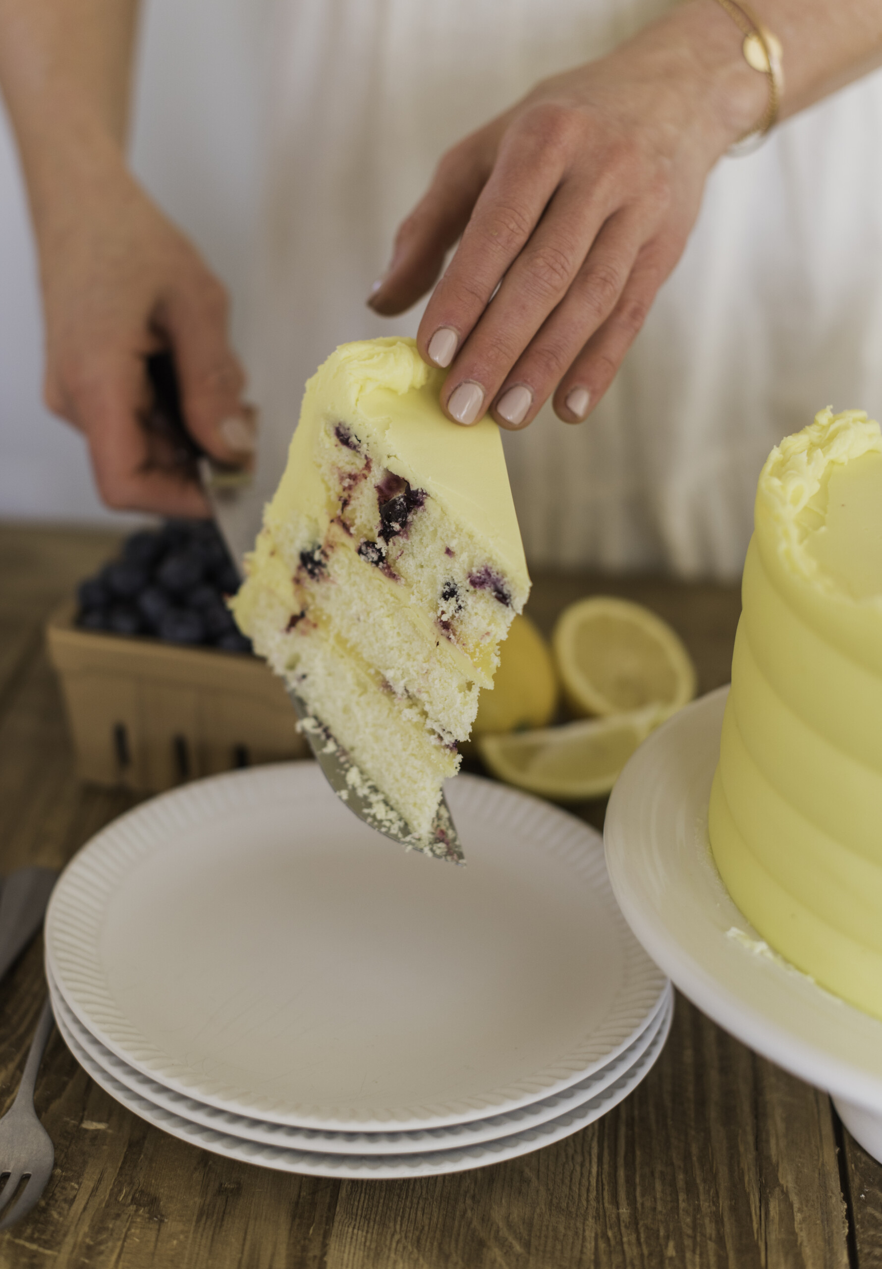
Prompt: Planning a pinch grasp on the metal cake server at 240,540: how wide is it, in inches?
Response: 2 in.

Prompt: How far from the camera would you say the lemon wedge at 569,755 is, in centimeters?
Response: 63 cm.

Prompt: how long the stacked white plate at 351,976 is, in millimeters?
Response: 201 mm.

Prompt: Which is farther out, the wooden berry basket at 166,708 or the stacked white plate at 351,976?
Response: The wooden berry basket.

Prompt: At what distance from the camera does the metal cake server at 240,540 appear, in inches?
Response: 22 in.

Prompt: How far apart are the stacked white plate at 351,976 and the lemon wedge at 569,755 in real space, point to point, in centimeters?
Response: 16 cm.

